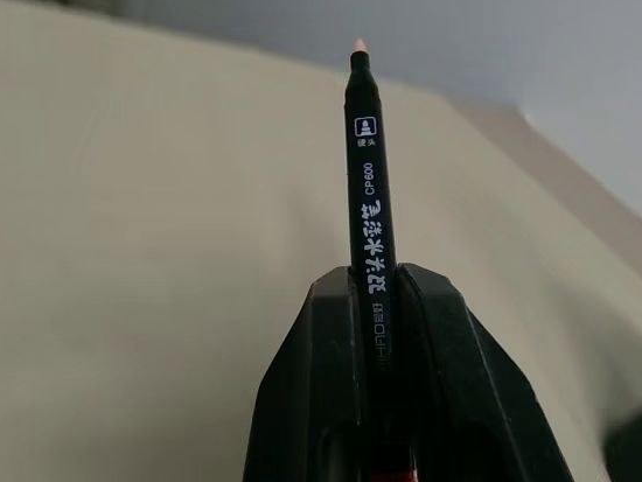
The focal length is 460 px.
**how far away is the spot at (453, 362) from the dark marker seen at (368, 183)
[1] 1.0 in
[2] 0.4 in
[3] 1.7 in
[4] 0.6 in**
[3] 1.7 in

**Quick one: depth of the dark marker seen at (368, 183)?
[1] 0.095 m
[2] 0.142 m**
[1] 0.095 m

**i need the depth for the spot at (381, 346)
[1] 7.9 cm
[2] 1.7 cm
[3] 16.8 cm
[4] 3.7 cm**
[1] 7.9 cm

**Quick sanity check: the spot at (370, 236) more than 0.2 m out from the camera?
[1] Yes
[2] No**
[2] No

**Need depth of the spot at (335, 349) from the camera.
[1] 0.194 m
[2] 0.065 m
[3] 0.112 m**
[2] 0.065 m

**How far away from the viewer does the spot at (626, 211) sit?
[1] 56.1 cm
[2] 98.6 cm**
[1] 56.1 cm

